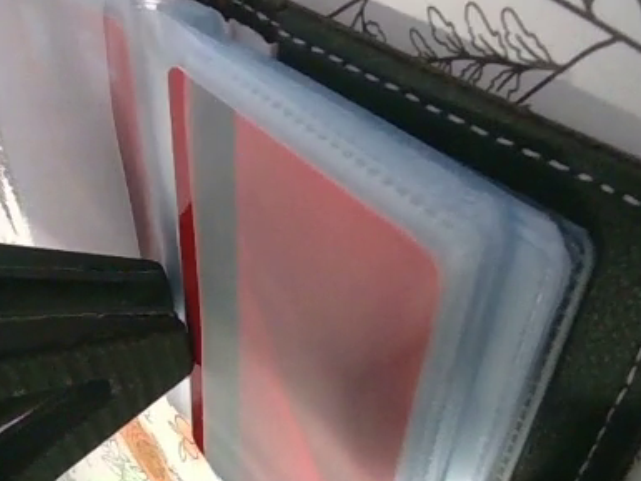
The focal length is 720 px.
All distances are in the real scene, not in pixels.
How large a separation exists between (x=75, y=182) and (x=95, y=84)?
0.029m

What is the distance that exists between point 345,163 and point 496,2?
2.2cm

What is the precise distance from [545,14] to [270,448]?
0.082 metres

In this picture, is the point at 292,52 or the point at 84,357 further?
the point at 84,357

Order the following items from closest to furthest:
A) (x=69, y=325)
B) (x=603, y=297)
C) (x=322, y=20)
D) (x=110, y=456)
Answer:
1. (x=603, y=297)
2. (x=322, y=20)
3. (x=69, y=325)
4. (x=110, y=456)

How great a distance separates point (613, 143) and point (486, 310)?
0.065 ft

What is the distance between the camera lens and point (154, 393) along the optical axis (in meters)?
0.133

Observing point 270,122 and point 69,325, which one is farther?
point 69,325

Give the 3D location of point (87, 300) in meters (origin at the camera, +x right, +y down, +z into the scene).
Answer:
(-0.042, 0.011, 0.129)

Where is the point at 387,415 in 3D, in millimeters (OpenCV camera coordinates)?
(8, 22, 88)

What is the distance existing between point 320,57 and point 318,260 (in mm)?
24

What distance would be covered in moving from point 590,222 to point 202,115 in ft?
0.179

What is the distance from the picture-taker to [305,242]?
89 mm

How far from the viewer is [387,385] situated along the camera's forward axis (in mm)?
86

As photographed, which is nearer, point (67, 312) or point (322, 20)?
point (322, 20)

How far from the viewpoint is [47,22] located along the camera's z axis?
12.5 centimetres

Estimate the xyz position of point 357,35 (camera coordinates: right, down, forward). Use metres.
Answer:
(0.004, -0.024, 0.085)

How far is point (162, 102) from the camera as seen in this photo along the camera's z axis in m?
0.108

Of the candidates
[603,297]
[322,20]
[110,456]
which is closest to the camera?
[603,297]

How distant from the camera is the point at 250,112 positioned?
89mm

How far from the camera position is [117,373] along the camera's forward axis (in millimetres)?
124

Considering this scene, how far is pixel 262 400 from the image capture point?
116mm

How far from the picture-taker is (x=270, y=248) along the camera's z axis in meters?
0.096
